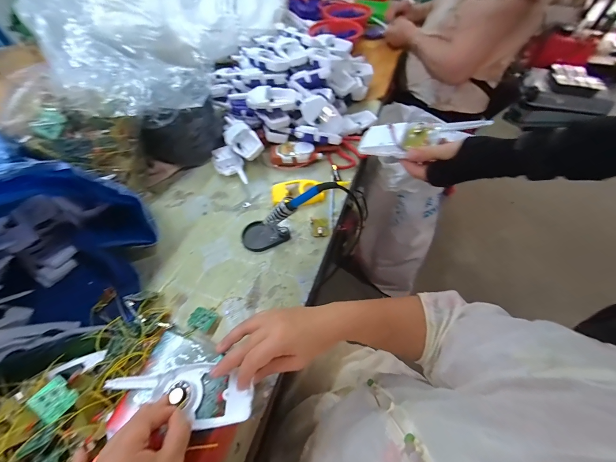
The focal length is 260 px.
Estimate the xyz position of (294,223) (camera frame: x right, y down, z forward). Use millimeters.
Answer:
(-29, -16, 537)

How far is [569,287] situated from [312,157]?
130.4 centimetres

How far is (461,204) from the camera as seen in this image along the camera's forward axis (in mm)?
1205

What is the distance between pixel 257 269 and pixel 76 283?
0.34 metres

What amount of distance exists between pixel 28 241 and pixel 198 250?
10.62 inches

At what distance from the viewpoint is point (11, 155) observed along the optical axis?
412 mm

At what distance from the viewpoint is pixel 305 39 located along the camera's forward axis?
0.69 meters

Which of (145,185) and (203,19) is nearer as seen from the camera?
(145,185)

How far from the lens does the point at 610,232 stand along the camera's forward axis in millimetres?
865

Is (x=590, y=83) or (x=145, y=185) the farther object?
(x=590, y=83)

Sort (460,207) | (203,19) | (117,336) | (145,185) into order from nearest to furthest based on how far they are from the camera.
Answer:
1. (117,336)
2. (145,185)
3. (203,19)
4. (460,207)

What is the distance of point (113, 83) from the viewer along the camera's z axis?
1.280ft

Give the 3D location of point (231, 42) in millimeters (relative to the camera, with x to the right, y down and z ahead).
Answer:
(-233, -578, 802)

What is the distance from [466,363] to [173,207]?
57.5cm

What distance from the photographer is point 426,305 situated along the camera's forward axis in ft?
1.16

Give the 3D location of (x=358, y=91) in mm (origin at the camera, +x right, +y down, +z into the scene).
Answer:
(137, -383, 715)

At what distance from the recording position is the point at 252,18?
31.25 inches

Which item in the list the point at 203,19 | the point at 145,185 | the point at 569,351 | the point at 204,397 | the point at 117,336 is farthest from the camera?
the point at 203,19

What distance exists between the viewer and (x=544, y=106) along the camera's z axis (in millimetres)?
1630

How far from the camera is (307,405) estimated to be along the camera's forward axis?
1.452 ft

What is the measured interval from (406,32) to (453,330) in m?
0.99

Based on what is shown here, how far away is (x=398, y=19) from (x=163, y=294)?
1.13 meters

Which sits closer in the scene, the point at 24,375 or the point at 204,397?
the point at 204,397
